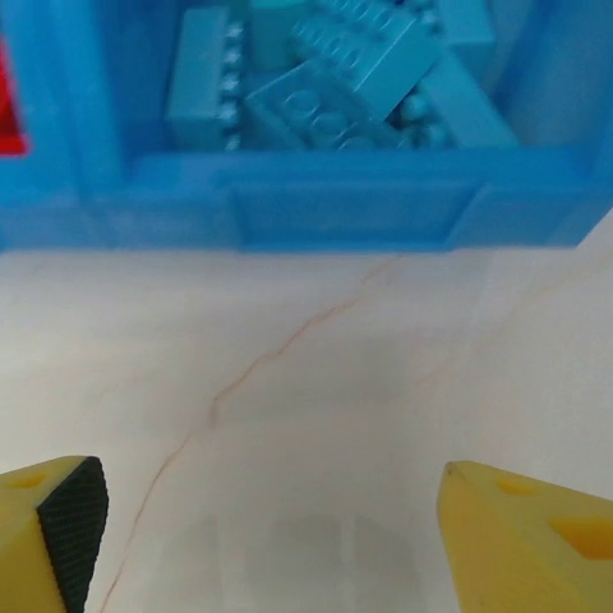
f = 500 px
Query: Does the blue bin near (x=342, y=210) lie closer than 20 cm to the tips of the claw? Return JSON.
Result: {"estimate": true}
